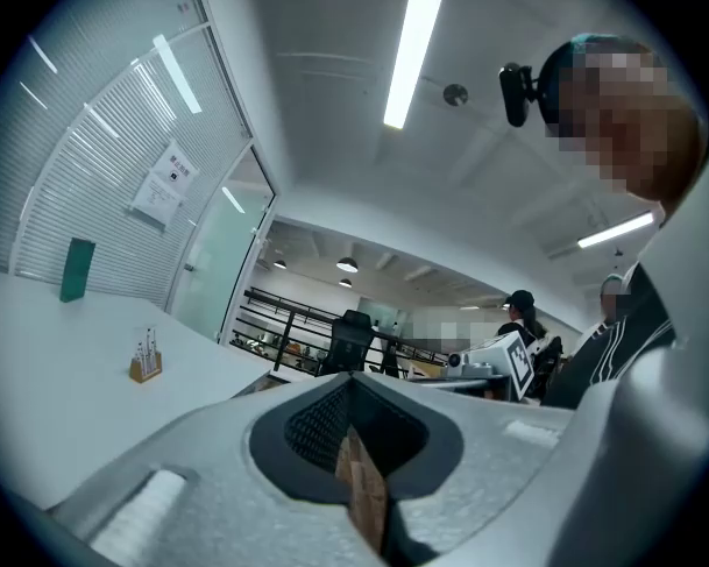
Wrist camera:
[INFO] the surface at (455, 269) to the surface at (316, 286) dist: 3.0m
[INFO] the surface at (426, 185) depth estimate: 2.7m
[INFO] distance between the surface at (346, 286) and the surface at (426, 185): 2.8m
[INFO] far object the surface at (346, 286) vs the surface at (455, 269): the surface at (346, 286)
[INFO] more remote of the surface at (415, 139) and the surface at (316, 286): the surface at (316, 286)
